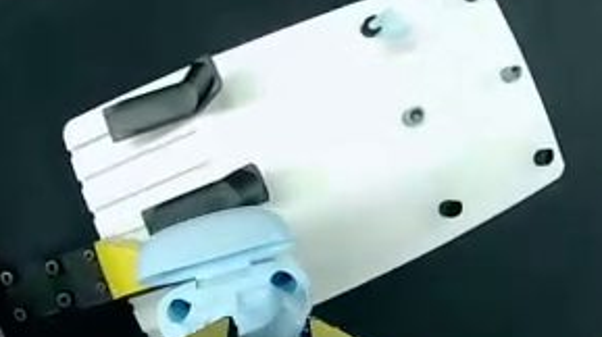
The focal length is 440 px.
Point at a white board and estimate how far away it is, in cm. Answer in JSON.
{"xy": [315, 100], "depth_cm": 25.6}
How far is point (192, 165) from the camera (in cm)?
25.1
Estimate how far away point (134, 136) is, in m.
0.231
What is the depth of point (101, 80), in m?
0.262
